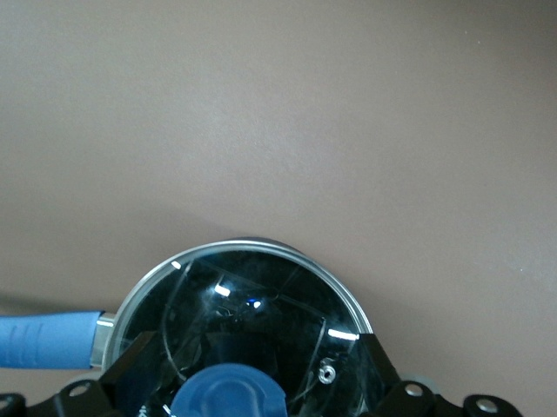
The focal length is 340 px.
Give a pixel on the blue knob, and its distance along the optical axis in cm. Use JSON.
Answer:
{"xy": [227, 395], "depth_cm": 16.1}

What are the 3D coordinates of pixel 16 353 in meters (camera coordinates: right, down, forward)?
(-0.161, 0.086, 0.204)

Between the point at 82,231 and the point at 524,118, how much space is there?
399 millimetres

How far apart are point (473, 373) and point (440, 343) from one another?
4.1cm

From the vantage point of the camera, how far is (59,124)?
0.288 m

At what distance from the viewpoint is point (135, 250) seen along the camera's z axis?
0.293 m

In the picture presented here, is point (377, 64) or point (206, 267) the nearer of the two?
point (206, 267)

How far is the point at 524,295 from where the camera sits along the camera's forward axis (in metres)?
0.298

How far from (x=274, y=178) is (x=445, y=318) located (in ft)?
0.643

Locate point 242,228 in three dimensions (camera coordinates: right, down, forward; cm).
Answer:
(-3.4, 1.4, 29.3)

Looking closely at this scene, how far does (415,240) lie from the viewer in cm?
29.6

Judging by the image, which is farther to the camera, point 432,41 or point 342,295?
point 432,41

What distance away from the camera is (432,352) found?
299mm

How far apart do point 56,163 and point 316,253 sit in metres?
0.239

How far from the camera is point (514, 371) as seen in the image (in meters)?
0.300

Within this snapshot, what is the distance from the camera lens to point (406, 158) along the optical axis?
0.293m

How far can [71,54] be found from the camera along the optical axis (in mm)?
287
